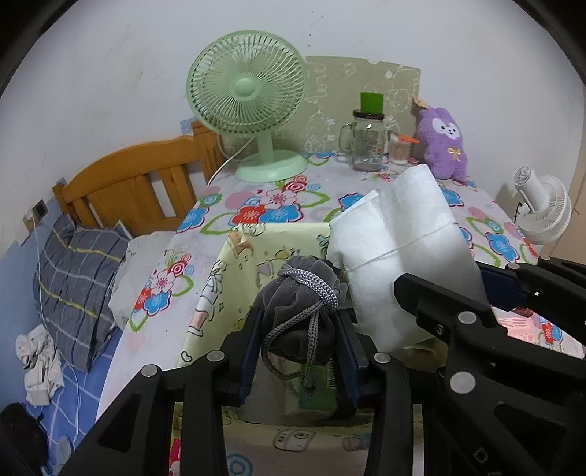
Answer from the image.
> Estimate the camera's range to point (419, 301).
around 3.3 inches
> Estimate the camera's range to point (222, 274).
around 5.9 inches
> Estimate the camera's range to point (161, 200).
around 27.0 inches
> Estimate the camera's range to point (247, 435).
around 2.9 inches
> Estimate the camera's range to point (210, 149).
around 21.3 inches
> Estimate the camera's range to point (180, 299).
around 9.9 inches
